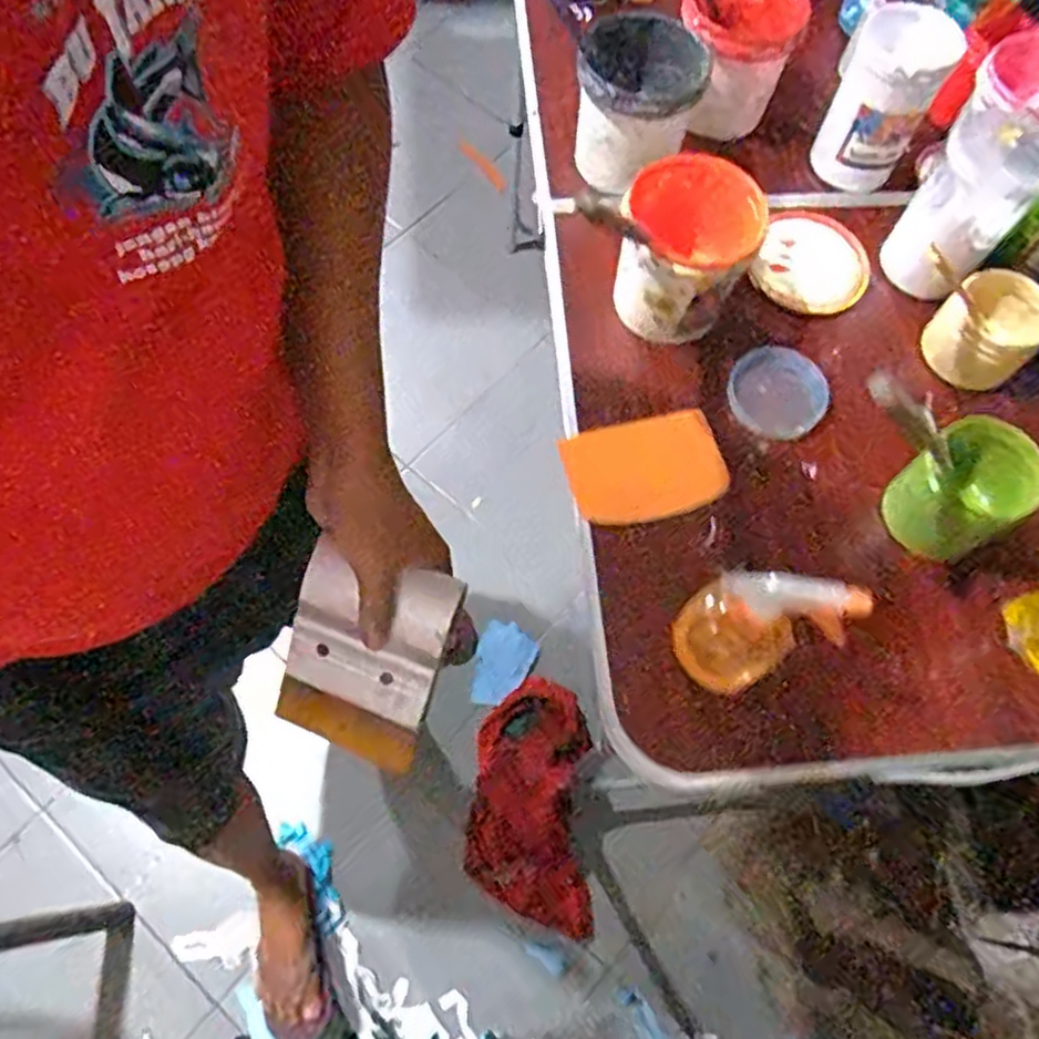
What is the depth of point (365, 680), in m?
0.481
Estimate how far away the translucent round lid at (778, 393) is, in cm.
75.0
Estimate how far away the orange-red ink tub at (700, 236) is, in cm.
74.6
